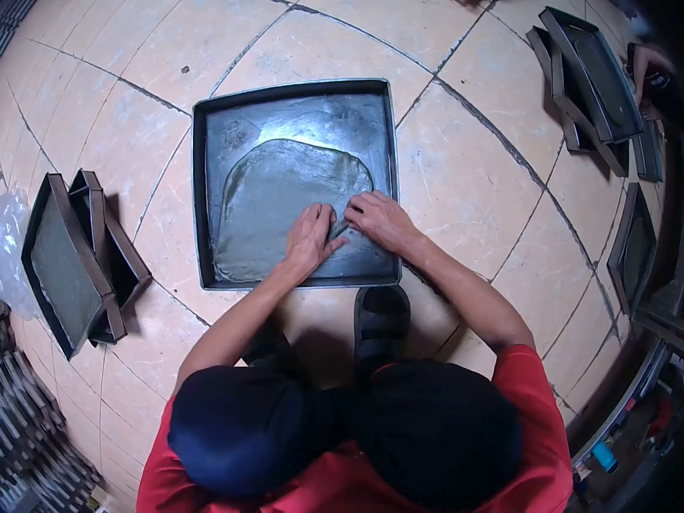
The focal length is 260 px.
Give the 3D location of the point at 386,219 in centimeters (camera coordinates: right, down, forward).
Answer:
(7.5, -6.2, 43.3)

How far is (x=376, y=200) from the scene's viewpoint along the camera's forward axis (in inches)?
17.75

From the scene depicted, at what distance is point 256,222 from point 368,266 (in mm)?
253

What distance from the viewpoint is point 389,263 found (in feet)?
1.817

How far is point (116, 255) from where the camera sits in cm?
46.3

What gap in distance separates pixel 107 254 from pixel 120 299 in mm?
126

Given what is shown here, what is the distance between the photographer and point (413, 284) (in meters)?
0.561

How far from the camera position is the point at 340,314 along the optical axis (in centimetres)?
55.8

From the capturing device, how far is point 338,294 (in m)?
0.558

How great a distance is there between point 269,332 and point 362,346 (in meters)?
0.220

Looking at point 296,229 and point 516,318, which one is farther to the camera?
point 296,229

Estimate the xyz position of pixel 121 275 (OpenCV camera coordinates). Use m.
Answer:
(-0.541, 0.048, 0.479)

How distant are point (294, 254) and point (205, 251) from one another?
23.1 cm

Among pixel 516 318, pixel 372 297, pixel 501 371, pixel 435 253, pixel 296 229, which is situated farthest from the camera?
pixel 372 297

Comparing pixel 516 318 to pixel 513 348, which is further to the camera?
pixel 516 318

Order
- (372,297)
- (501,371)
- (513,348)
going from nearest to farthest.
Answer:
(501,371) < (513,348) < (372,297)

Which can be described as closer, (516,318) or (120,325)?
(516,318)

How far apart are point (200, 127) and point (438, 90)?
53.9cm

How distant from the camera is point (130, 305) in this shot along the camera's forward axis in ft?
1.826

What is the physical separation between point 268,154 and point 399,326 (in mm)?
449

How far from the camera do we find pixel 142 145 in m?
0.471

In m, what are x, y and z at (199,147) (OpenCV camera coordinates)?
(-0.297, -0.235, 0.463)

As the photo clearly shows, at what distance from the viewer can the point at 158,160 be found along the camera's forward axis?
0.486 m
